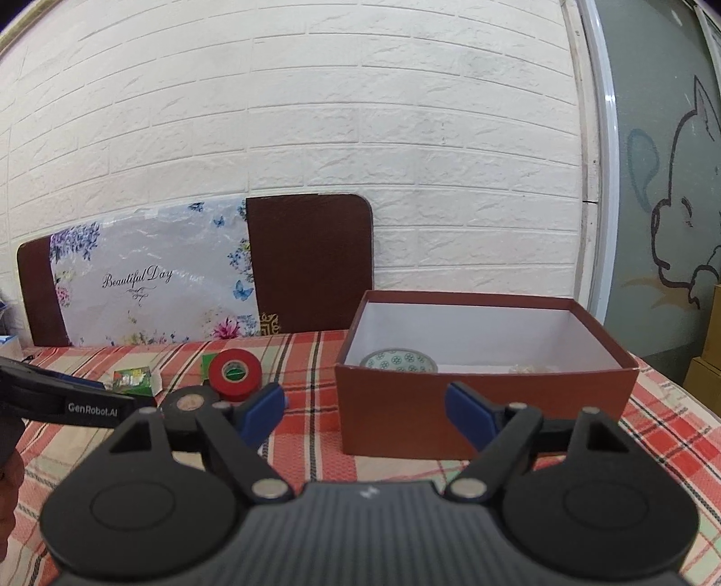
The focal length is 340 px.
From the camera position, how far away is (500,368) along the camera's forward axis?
0.42m

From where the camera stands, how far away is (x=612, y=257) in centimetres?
59.3

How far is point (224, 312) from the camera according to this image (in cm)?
53.6

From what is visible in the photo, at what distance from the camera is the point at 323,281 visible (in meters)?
0.55

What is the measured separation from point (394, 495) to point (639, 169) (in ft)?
2.92

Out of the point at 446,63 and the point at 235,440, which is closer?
the point at 235,440

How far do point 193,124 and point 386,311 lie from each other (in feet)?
1.49

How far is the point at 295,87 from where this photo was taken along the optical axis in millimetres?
457

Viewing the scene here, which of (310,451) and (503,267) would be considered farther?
(503,267)

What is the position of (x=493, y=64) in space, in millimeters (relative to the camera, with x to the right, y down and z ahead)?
(235, -469, 477)

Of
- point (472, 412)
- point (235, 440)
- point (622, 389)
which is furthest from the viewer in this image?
point (622, 389)

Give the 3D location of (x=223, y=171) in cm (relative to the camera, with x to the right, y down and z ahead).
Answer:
(-24.3, -23.3, 48.5)

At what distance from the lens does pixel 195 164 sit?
0.47 m

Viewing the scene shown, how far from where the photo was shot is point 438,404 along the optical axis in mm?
251

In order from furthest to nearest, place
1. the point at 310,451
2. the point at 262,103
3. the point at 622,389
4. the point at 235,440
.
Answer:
the point at 262,103 → the point at 310,451 → the point at 622,389 → the point at 235,440

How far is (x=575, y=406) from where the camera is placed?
0.780ft

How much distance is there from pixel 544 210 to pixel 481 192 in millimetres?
146

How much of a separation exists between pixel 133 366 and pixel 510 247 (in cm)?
69.3

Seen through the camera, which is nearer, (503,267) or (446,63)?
(446,63)

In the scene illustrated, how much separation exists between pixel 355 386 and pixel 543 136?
605mm

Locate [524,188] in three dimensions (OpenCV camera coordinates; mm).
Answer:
(297, -236, 563)

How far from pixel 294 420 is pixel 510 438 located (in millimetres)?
303

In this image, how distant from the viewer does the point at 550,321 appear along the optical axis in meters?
0.39
